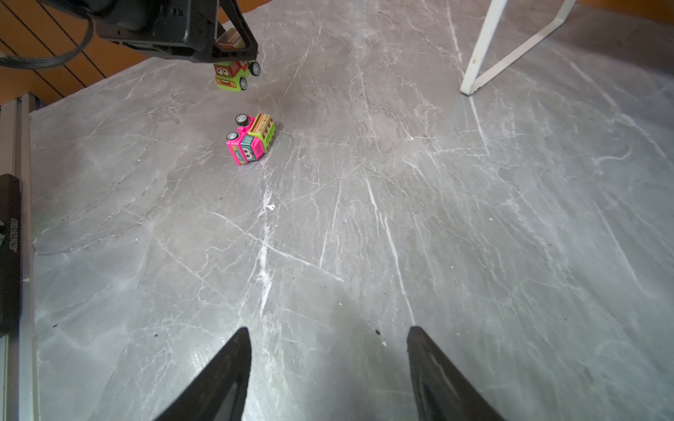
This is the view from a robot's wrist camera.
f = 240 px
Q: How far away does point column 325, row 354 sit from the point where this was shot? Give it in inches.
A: Estimated at 6.0 inches.
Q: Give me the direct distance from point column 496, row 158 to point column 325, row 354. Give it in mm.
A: Close to 212 millimeters.
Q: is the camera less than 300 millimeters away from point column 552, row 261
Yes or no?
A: yes
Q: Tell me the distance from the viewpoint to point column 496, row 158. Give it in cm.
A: Estimated at 21.6 centimeters.
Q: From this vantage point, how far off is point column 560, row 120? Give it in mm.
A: I'd estimate 231 millimeters.
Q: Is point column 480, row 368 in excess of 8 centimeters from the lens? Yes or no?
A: yes
